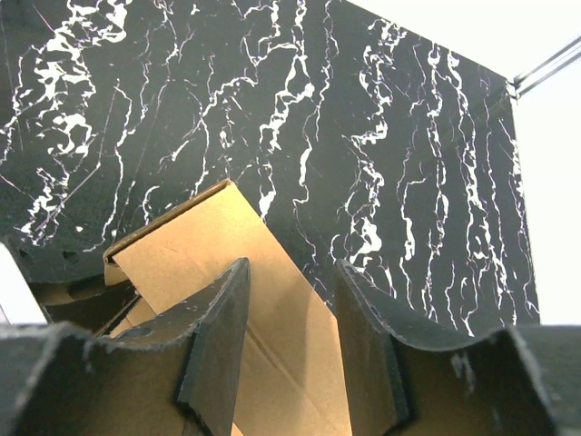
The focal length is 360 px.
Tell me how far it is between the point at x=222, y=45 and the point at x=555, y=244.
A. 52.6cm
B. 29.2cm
A
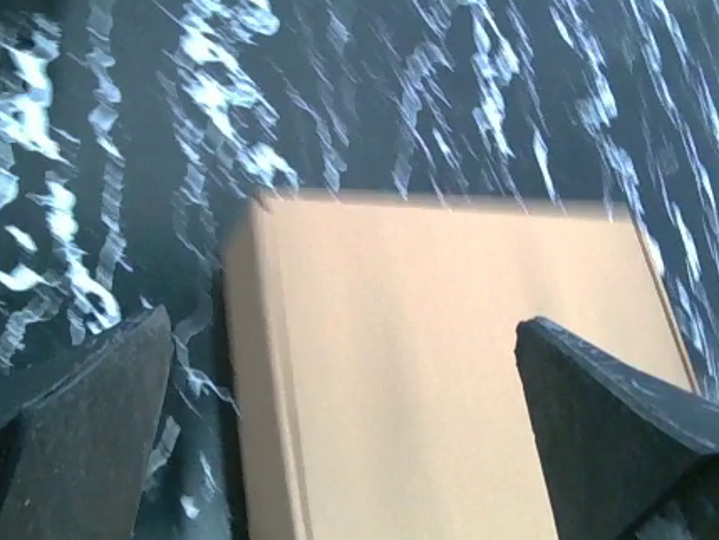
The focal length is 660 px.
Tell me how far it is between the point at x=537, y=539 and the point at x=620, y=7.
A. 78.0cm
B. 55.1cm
B
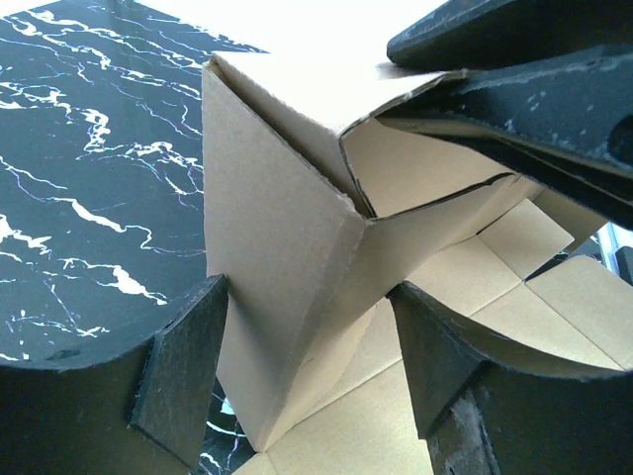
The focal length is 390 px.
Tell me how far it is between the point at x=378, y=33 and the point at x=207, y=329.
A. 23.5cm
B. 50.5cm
B
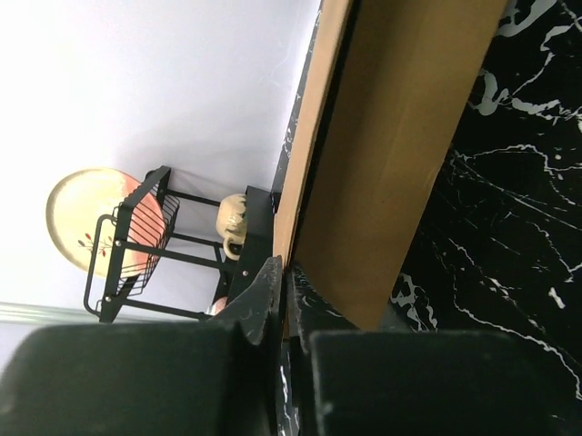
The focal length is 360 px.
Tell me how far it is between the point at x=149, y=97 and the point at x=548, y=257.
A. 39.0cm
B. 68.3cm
B
